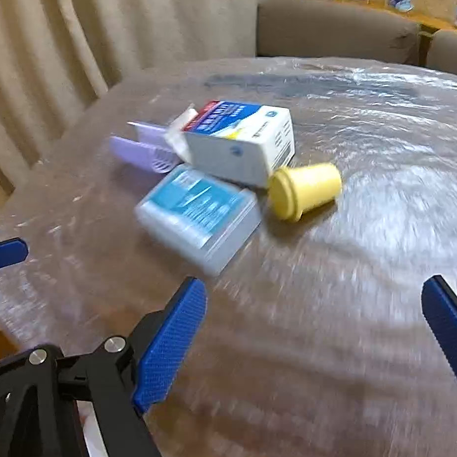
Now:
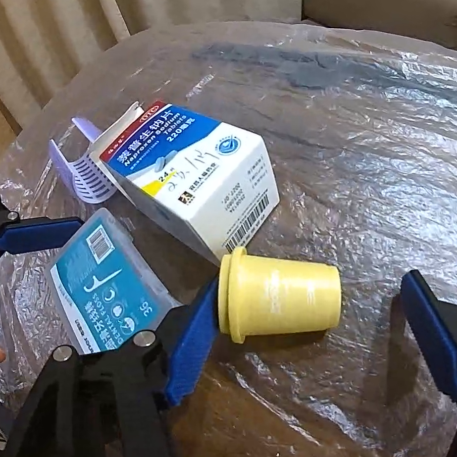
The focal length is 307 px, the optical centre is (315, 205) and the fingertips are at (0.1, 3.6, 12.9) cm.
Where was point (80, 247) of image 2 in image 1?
[169, 187]
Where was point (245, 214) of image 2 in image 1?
[281, 151]
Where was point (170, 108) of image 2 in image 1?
[224, 102]
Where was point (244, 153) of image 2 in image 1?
[281, 117]
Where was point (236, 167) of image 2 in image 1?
[279, 123]
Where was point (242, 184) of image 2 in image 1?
[281, 133]
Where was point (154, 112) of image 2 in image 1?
[213, 106]
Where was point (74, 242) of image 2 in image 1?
[163, 185]
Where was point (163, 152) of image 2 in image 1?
[232, 121]
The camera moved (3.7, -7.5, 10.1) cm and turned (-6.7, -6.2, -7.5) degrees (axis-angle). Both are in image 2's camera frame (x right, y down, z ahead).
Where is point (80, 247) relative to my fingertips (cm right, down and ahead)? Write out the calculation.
Same point in image 1: (169, 187)
Lens distortion: too large to triangulate
Depth ≈ 12.2 cm
Right of the camera ≈ -12.1 cm
Down from the camera ≈ 2.2 cm
Offset = (right, down, depth) - fingertips = (-12.1, 2.2, 12.2) - (0.1, 3.6, 12.9) = (-12.2, -1.4, -0.7) cm
Between the fingers? no
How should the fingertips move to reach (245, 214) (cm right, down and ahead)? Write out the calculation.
Same point in image 1: (281, 151)
Lens distortion: small
Corrected for the turn = (281, 151) rotated by (6.7, 6.2, 7.5) degrees = (324, 112)
Shift in y = 112 - 214 = -102 px
Pixels from centre = 112 - 205 = -93 px
Depth = (focal length * move down - pixels from centre * move ahead) / shift = (307 * (-7.5) - (-93) * 10.1) / (-102) = (-2302.5 - (-939.3)) / (-102) = -1363.2 / (-102) = 13.4 cm
Right of the camera = (x - centre x) * depth / focal length = (245 - 315) * 13.4 / 307 = -3.1 cm
Down from the camera = (y - centre y) * depth / focal length = (214 - 205) * 13.4 / 307 = 0.4 cm
Offset = (right, down, depth) - fingertips = (-3.1, 0.4, 13.4) - (0.1, 3.6, 12.9) = (-3.2, -3.2, 0.5) cm
Between the fingers? no
